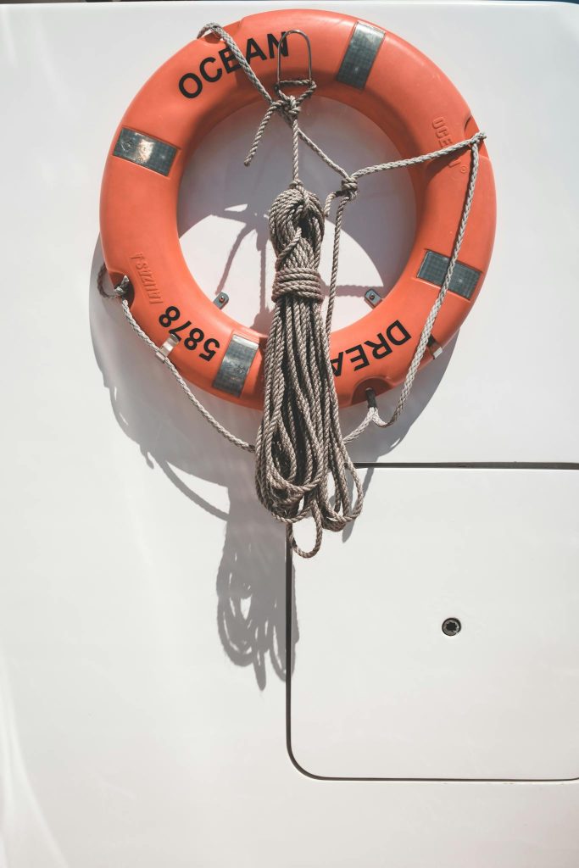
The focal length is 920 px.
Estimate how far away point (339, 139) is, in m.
1.750
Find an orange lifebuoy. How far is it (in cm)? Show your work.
Position in the image: (222, 93)
Edge pixels: (101, 228), (490, 166)
Span in pixels = √((490 − 101)² + (228 − 166)²) = 394 px
Real span ≈ 72.4 cm
Distance = focal length × real span / span in pixels = 920 × 72.4 / 394 = 169.1 cm
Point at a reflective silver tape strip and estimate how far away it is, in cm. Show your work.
Position in the image: (360, 55)
Edge pixels: (348, 83), (371, 26)
Span in pixels = √((371 − 348)² + (83 − 26)²) = 61 px
Real span ≈ 11.1 cm
Distance = focal length × real span / span in pixels = 920 × 11.1 / 61 = 167.4 cm
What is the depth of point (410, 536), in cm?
181.8
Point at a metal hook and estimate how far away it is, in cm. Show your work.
Position in the image: (308, 54)
Edge pixels: (292, 30), (308, 83)
Span in pixels = √((308 − 292)² + (83 − 30)²) = 55 px
Real span ≈ 9.8 cm
Distance = focal length × real span / span in pixels = 920 × 9.8 / 55 = 163.9 cm
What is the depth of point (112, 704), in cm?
184.9
